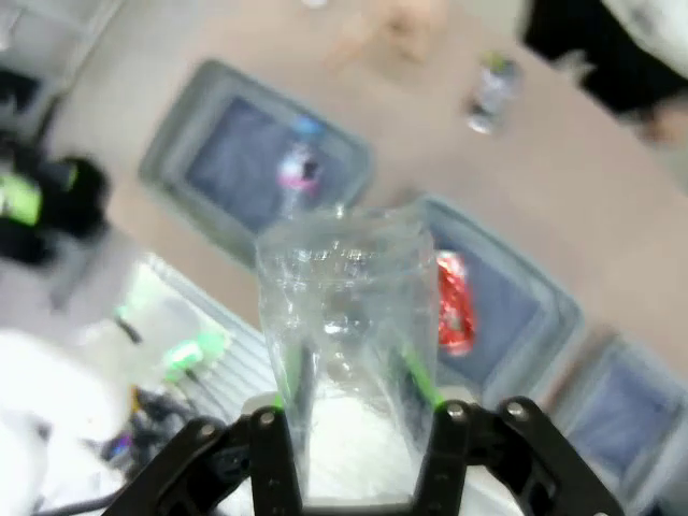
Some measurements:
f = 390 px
Prompt: Taking depth into account, what's the distance between pixel (502, 425) and pixel (462, 332)? In inches, please. Use a full sentence.
Response: The segment joining pixel (502, 425) and pixel (462, 332) has a length of 16.9 inches.

Prompt: In three-dimensional space, how far apart are pixel (380, 203) and pixel (635, 452)? In inches, please. Use a full sentence.
Response: Going straight from pixel (380, 203) to pixel (635, 452) covers 25.9 inches.

Prompt: Please report the distance between the lens and pixel (502, 425). In inches, please. Use a full sentence.
Response: The range from the camera to pixel (502, 425) is 3.7 inches.

Prompt: what is distance between pixel (467, 201) and pixel (644, 433)
In inches, please. Use a full sentence.
Response: From pixel (467, 201) to pixel (644, 433) it is 21.7 inches.

Prompt: what depth is pixel (467, 201) at
In inches, please. Use a full sentence.
Response: The camera sees pixel (467, 201) at a depth of 20.9 inches.

Prompt: what depth is pixel (644, 433) at
In inches, please. Use a full sentence.
Response: Seen from the camera, pixel (644, 433) lies at a depth of 20.4 inches.

